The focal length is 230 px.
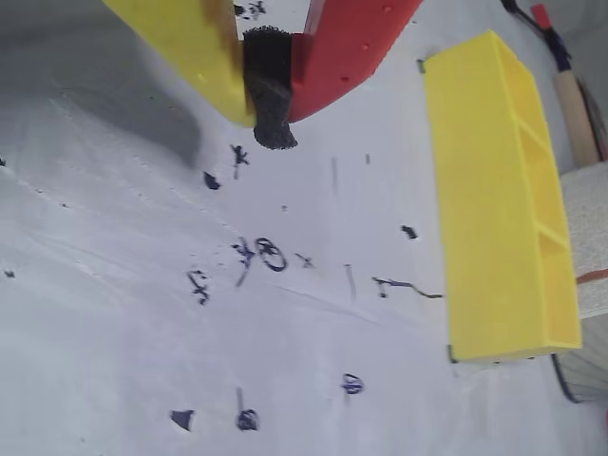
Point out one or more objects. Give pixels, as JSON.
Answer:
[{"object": "table", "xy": [114, 332]}]

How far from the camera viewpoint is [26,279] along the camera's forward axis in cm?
9.3
